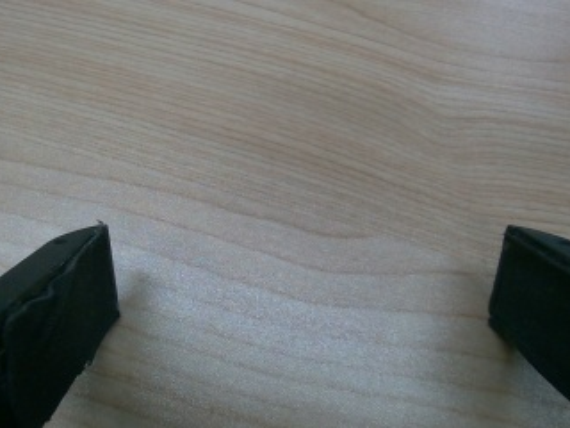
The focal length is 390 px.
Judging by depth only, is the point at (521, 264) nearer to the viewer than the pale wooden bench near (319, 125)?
Yes.

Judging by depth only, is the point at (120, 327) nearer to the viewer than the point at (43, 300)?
No.

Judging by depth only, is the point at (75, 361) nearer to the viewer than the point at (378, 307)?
Yes.

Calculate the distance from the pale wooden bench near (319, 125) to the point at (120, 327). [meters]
0.08 meters.

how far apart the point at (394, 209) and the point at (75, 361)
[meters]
0.09 meters.

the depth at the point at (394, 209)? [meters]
0.11 meters.

